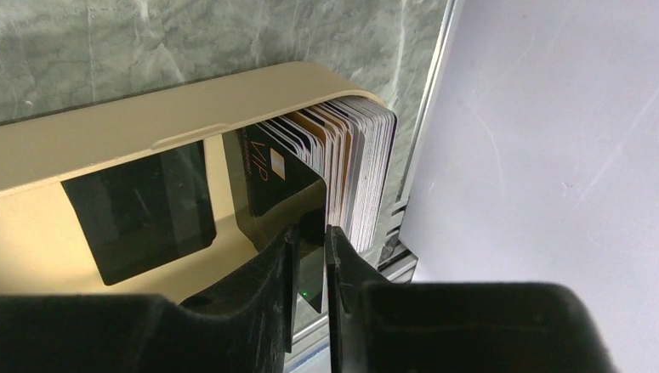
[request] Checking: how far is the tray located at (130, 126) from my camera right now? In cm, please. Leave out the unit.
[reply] 11.7
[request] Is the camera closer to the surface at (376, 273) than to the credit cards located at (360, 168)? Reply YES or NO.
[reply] YES.
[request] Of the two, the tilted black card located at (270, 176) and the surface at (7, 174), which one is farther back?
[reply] tilted black card located at (270, 176)
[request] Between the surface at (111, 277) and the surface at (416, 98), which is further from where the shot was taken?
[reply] surface at (416, 98)
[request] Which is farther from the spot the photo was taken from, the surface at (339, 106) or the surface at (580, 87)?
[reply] surface at (580, 87)
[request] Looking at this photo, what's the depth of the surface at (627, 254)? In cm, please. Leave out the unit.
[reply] 24.4
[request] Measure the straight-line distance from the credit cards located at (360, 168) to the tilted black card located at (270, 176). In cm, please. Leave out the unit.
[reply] 3.7
